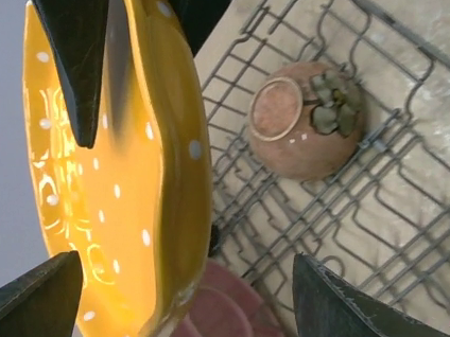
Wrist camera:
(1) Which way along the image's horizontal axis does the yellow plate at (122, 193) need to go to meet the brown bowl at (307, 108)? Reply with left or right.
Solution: Right
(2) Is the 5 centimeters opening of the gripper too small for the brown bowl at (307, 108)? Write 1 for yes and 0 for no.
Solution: 1
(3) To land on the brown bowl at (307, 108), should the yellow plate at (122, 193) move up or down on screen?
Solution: Up
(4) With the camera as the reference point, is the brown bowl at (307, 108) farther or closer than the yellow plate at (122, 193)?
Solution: Farther
